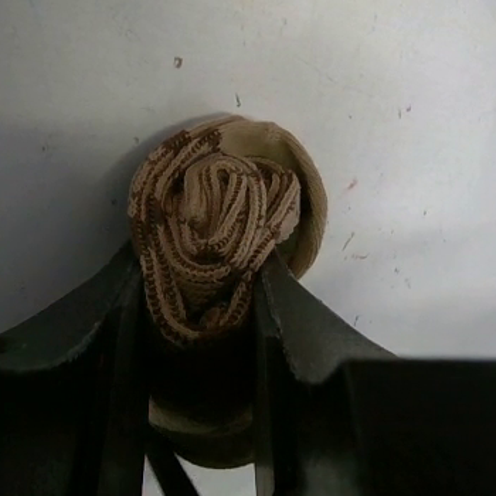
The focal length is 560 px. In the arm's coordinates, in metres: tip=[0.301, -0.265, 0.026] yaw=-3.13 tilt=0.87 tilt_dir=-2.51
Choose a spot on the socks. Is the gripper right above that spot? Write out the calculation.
Socks: pixel (214, 224)
Going straight down, the gripper lands at: (166, 221)
Gap right in the picture: about -0.009 m, ignoring height (the point only appears right of the landing spot because of the viewpoint)
Gap up in the picture: about 0.014 m
Picture right, in the arm's axes = (cos(yaw), sin(yaw)) = (cos(-3.13), sin(-3.13)) = (-1.000, -0.012)
Picture up, in the arm's axes = (-sin(yaw), cos(yaw)) = (0.012, -1.000)
Move = gap right * picture right + gap up * picture up = -0.009 * (-1.000, -0.012) + 0.014 * (0.012, -1.000) = (0.009, -0.014) m
Goal = tip + move = (0.301, -0.265) + (0.009, -0.014) = (0.310, -0.279) m
Length of the move = sqrt(0.009^2 + (-0.014)^2) = 0.017 m
Lined up (within 0.02 m)? 0.017 < 0.02, so yes
